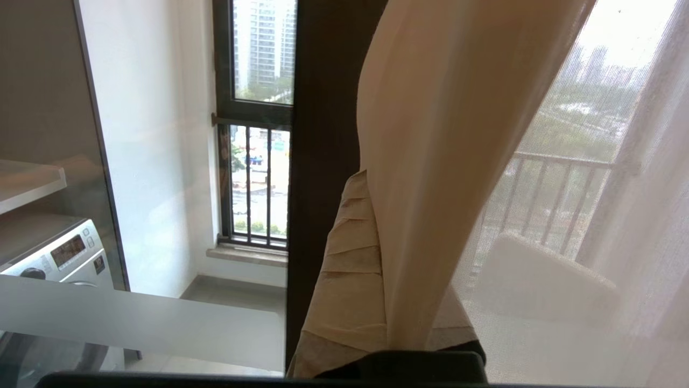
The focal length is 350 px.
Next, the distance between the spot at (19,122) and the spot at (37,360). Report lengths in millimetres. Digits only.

781

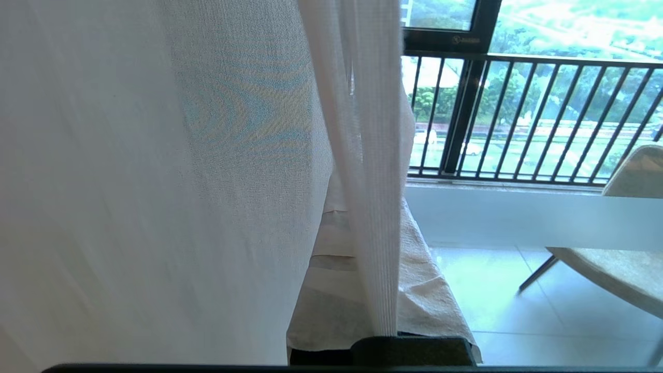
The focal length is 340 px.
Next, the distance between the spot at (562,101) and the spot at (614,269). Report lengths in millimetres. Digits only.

980

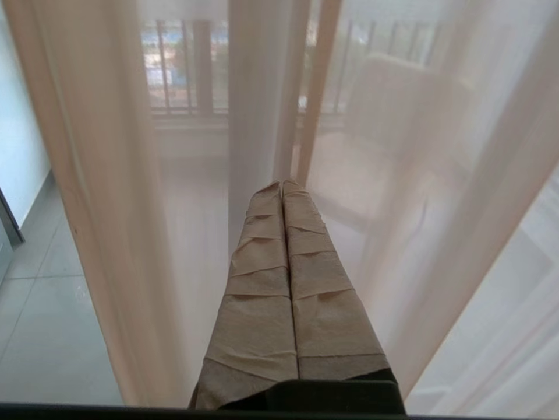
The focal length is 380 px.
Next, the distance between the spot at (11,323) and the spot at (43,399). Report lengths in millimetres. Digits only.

380

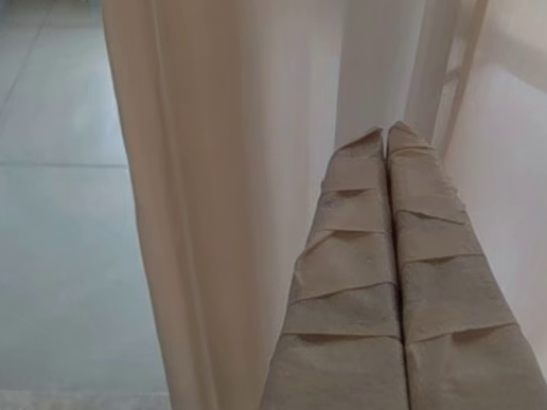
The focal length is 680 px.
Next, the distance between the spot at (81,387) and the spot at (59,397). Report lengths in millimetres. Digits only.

40

